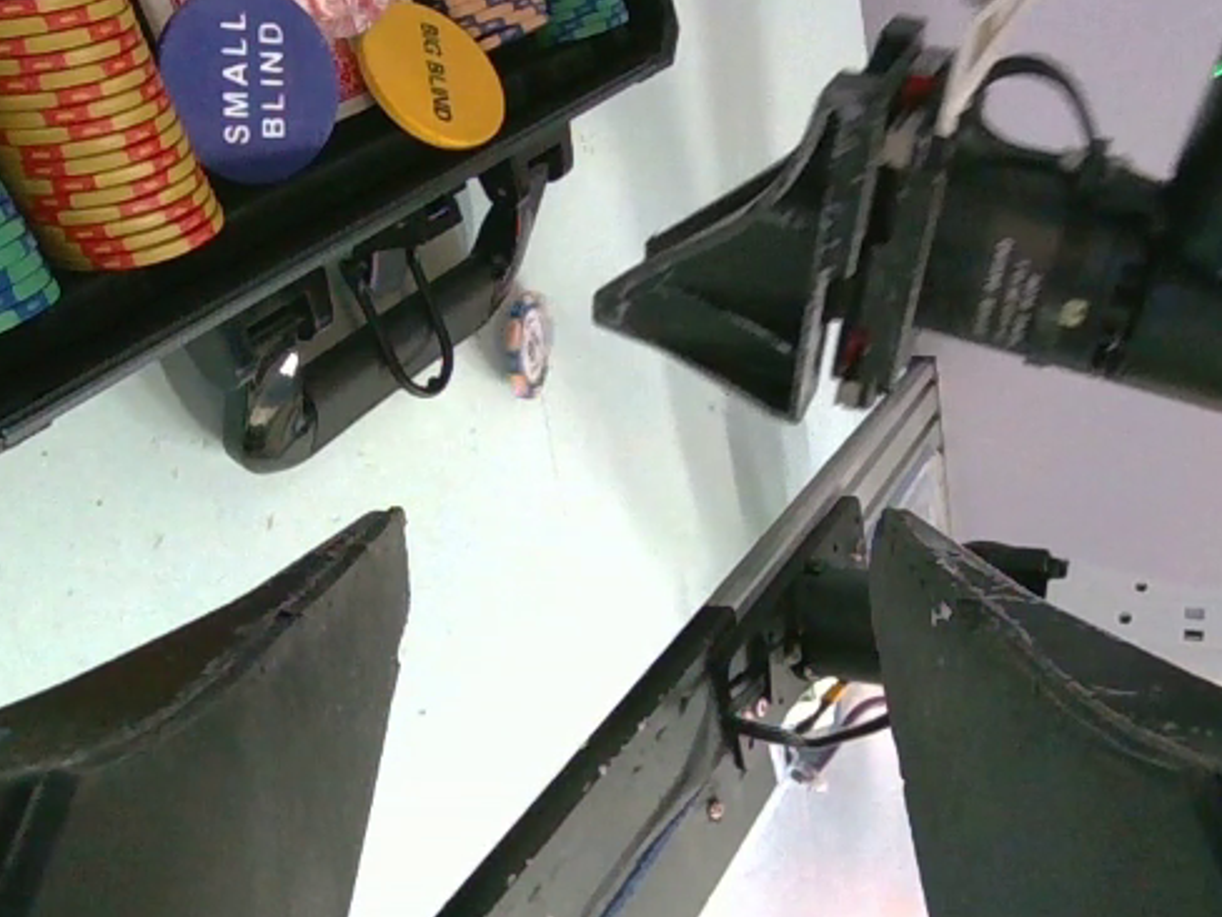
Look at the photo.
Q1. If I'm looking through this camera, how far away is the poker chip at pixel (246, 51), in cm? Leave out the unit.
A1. 26

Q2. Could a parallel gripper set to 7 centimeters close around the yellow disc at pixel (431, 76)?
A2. yep

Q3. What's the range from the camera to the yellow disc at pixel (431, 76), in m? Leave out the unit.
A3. 0.31

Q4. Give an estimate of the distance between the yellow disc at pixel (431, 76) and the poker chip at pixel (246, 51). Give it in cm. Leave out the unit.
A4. 6

